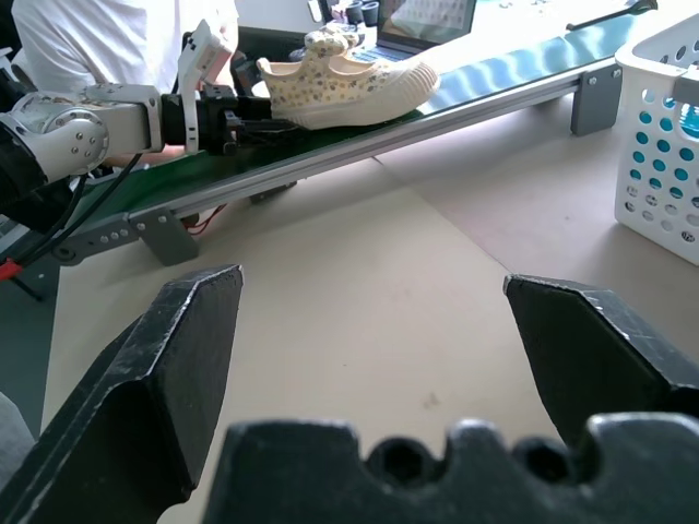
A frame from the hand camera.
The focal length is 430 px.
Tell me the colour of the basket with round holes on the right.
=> The basket is white.
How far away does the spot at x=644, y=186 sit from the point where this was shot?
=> 27.8 cm
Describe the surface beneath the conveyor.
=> The conveyor stands over a plain, light beige surface with a visible seam.
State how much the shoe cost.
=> I can't tell what the shoe cost from a photo.
